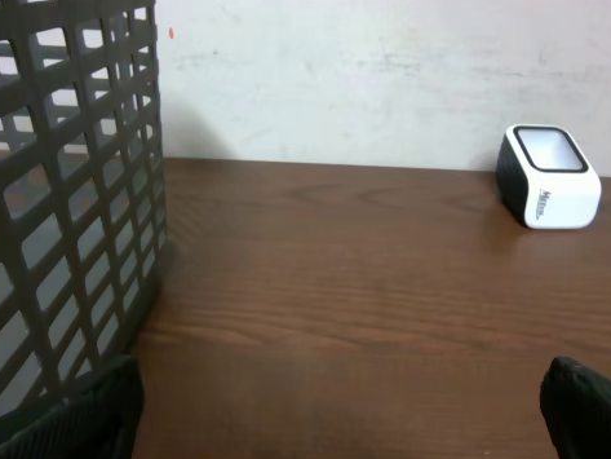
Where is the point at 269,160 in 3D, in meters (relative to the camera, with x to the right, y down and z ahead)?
(-0.051, -0.100, 0.620)

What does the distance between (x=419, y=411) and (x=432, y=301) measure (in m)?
0.112

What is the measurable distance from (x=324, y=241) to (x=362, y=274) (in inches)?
2.58

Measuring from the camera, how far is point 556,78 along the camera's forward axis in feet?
1.750

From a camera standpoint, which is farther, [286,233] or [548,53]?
[548,53]

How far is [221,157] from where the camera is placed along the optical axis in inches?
24.52

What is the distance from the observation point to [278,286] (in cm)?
38.1

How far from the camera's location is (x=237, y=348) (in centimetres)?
32.0

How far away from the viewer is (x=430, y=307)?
35.7cm

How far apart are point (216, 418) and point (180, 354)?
0.063 m

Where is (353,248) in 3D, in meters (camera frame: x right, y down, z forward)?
(0.050, 0.020, 0.432)

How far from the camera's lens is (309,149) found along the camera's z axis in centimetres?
60.8

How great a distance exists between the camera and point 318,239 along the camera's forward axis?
44.6cm

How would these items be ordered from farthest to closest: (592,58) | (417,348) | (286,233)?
(592,58), (286,233), (417,348)

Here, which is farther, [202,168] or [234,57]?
[202,168]

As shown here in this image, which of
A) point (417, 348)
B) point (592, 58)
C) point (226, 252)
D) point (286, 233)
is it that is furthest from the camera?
point (592, 58)

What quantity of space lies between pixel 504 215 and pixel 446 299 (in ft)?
0.629

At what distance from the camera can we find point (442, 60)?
533mm

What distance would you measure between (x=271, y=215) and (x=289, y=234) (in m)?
0.046

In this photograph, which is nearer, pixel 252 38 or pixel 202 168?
pixel 252 38

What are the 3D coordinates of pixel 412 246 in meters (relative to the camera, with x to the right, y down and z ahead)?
(0.113, 0.018, 0.434)

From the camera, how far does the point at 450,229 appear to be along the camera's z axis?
0.465m

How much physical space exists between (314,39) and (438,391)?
43.8 cm
